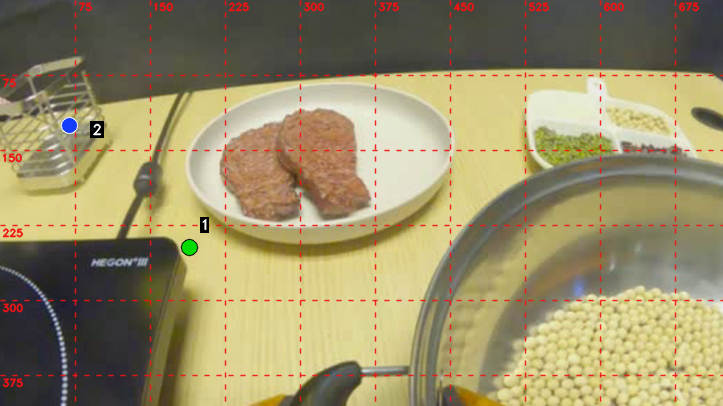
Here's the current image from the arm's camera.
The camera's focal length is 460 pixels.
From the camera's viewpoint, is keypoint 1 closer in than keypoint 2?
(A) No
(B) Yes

B

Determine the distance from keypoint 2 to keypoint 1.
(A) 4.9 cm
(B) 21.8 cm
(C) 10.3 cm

B

